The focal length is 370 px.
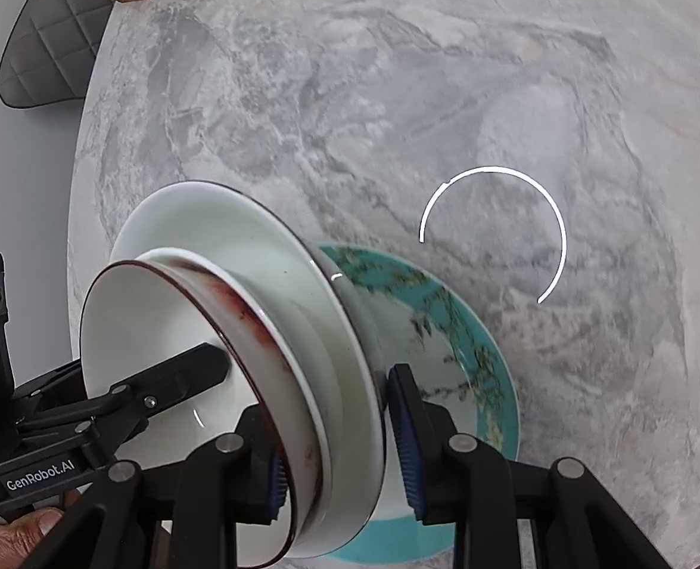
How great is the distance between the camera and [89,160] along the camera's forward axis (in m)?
0.377

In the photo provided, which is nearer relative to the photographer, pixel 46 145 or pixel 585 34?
pixel 585 34

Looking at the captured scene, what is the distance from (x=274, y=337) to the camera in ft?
0.292

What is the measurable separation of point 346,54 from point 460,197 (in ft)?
0.444

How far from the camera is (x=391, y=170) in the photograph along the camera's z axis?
221mm

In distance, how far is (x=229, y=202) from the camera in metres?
0.111

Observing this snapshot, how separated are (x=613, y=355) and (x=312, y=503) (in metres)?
0.185

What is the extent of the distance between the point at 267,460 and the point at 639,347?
0.688 ft

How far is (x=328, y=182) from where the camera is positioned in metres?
0.238

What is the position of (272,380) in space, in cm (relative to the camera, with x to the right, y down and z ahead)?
(-1.9, 2.3, 8.5)

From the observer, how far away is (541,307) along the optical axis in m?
0.189

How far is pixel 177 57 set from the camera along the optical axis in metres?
0.303

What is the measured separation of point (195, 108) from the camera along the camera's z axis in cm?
28.9

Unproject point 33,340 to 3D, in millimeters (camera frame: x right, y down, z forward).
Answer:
(-784, 141, 645)

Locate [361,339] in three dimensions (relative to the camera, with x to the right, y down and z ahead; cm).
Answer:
(0.3, 1.5, 9.8)

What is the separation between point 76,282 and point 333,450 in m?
0.475

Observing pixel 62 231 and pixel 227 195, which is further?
pixel 62 231

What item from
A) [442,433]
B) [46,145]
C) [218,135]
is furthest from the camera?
[46,145]

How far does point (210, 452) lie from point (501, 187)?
195 millimetres

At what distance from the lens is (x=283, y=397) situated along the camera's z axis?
8.5cm

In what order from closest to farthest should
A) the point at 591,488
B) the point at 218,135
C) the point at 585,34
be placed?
the point at 591,488 < the point at 585,34 < the point at 218,135

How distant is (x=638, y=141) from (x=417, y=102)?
0.476 feet

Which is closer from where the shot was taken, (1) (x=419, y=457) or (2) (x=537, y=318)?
(1) (x=419, y=457)
